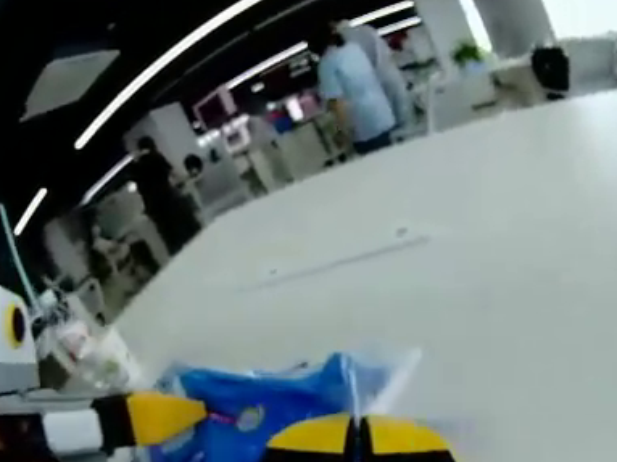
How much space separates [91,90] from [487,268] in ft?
16.001

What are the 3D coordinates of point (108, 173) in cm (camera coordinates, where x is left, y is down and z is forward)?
(340.1, -104.2, 502.6)

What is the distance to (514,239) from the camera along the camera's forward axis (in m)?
0.308

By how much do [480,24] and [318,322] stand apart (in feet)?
20.660

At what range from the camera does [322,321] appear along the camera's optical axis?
13.56 inches

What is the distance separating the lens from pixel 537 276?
24.6 centimetres

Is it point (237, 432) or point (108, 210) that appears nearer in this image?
point (237, 432)

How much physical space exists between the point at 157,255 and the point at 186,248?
11.717 ft

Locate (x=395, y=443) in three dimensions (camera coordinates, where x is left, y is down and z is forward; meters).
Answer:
(-0.023, 0.059, 0.079)

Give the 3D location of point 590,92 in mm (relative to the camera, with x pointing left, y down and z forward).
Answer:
(-1747, -968, 1502)

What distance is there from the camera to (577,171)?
14.14 inches

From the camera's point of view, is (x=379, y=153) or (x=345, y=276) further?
(x=379, y=153)

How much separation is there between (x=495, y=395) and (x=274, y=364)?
209 millimetres

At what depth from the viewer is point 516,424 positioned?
5.83 inches

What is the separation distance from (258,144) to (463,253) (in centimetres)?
362.9

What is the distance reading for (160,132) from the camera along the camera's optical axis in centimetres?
521.6

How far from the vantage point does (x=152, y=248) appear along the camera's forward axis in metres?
4.188

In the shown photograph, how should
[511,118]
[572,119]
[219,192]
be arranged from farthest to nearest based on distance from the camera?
[219,192] → [511,118] → [572,119]

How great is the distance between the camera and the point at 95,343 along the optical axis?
410mm

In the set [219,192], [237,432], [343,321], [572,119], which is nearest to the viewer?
[237,432]

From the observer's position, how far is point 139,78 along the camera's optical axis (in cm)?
393.1

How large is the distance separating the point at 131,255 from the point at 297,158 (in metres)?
2.506

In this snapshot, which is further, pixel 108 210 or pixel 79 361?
pixel 108 210
